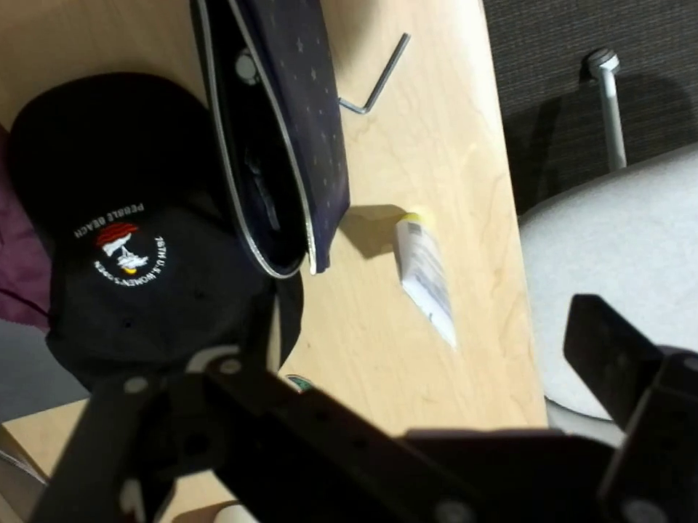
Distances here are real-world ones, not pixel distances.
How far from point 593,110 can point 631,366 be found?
3.625 ft

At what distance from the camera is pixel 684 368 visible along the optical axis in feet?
0.388

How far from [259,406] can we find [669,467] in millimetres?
65

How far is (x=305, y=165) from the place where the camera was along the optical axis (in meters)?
0.263

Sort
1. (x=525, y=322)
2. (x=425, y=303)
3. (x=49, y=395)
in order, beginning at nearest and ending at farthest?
(x=425, y=303) → (x=525, y=322) → (x=49, y=395)

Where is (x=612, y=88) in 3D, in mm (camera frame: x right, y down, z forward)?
(478, -316, 993)

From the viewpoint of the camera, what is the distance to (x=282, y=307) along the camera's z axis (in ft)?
1.218

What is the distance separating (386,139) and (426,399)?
0.238 meters

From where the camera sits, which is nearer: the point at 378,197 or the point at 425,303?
the point at 425,303

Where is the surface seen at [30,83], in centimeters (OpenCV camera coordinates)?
(-21.9, -12.2, 35.9)

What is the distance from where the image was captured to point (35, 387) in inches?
18.32

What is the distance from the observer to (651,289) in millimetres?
750

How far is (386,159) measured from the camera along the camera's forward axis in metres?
0.379

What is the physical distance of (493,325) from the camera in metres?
0.440

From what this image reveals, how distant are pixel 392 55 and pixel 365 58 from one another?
0.018 metres

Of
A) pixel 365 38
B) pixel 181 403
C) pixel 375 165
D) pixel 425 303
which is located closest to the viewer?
pixel 181 403

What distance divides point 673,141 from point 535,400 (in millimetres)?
894

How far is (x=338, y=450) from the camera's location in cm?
8.4

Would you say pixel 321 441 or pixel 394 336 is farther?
pixel 394 336

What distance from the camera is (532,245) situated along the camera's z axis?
0.737m

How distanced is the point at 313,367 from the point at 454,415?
0.446 ft

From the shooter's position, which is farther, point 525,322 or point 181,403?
point 525,322

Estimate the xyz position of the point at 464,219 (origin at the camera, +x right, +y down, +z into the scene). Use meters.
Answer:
(0.085, -0.031, 0.398)
